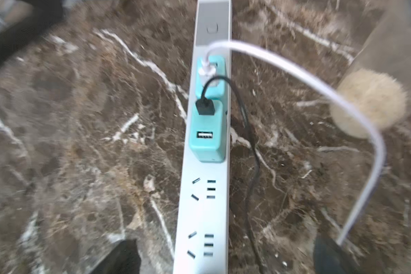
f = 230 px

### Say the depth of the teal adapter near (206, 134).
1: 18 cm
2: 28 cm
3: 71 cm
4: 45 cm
1

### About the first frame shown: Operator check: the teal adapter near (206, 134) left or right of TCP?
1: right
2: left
2

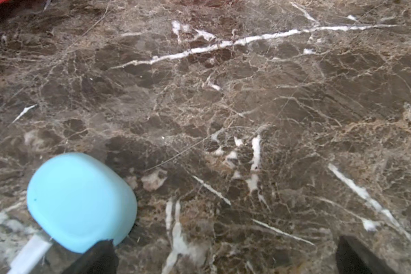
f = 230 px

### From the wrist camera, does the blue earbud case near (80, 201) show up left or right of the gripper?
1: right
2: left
2

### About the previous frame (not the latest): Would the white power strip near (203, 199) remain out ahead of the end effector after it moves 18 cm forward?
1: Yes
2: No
2

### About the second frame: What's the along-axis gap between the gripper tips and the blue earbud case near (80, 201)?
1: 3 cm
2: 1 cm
1

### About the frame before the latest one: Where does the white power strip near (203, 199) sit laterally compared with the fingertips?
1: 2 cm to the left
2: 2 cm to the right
1

